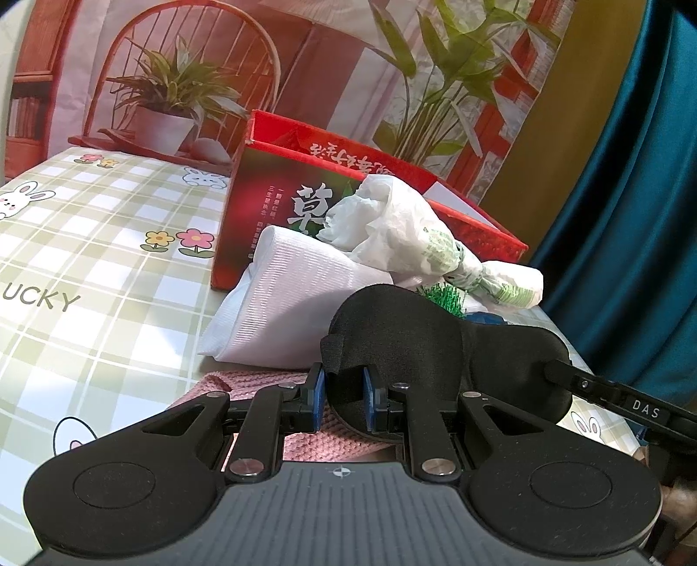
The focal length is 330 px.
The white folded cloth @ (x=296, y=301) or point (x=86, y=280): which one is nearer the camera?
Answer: The white folded cloth @ (x=296, y=301)
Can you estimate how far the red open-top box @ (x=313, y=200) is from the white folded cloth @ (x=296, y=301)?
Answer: 3.6in
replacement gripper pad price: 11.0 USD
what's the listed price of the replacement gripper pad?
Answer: The replacement gripper pad is listed at 11.0 USD.
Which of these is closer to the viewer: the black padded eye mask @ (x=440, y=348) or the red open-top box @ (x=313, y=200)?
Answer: The black padded eye mask
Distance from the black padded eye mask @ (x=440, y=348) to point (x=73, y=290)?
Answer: 10.0in
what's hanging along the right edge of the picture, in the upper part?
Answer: It's a teal-blue curtain.
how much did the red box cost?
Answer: Can't tell from the photo.
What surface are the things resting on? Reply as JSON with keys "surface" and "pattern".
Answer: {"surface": "table or flat top with a printed cover", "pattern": "green and white check with cartoon bunnies and flowers"}
